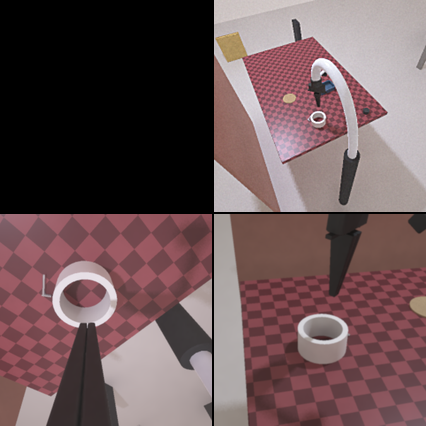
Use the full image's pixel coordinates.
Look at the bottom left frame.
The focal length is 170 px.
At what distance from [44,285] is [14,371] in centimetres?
24.3

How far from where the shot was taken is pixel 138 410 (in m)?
2.520

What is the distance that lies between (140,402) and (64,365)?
2.292 metres

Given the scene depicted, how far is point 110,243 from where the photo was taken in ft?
0.845

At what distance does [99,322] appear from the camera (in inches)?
11.14

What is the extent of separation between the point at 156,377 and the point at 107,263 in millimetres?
2046

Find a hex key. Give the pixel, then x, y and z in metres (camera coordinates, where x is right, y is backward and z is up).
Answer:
(44,286), at (-0.102, -0.281, 0.055)

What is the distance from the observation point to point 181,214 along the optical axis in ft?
0.809

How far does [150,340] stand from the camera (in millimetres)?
1717

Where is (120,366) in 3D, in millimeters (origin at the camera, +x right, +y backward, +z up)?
(156, -1908, -509)

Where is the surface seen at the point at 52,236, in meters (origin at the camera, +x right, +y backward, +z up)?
(-0.078, -0.243, 0.119)

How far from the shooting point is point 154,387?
2.216 m

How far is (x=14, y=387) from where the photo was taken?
623mm

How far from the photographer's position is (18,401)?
1.987 feet
